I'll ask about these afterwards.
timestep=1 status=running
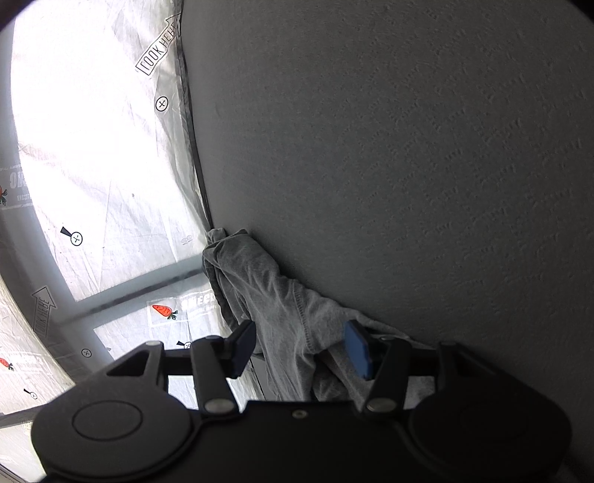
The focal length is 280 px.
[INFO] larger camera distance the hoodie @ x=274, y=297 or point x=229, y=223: point x=229, y=223
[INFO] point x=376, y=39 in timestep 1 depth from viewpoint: 0.08 m
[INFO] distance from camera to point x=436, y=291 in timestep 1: 0.11 m
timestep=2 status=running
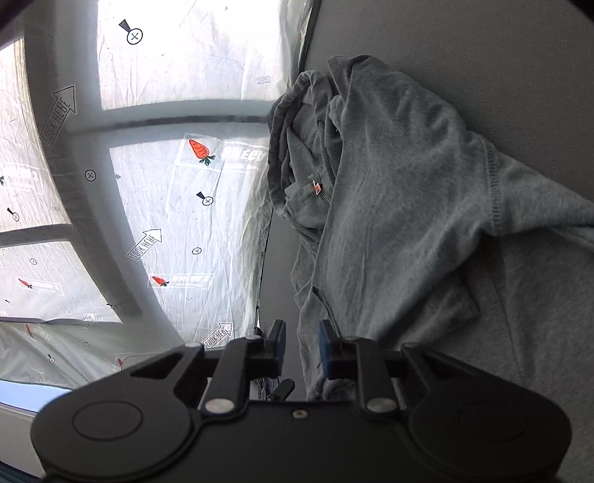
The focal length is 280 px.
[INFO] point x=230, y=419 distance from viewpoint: 0.05 m
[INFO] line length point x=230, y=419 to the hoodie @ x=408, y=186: 0.16 m
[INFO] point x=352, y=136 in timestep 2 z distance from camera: 0.21 m
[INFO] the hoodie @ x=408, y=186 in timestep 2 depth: 0.16 m
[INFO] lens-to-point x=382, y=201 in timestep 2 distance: 0.19 m
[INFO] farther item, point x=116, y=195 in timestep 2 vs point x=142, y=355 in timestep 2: point x=142, y=355 in timestep 2
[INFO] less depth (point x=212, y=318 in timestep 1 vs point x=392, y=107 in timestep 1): point x=392, y=107 in timestep 1
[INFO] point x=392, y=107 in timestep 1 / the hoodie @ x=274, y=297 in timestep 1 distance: 0.17 m
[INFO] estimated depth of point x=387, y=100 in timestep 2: 0.15 m
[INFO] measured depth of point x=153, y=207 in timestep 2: 0.57 m
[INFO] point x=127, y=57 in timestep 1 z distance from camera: 0.33 m
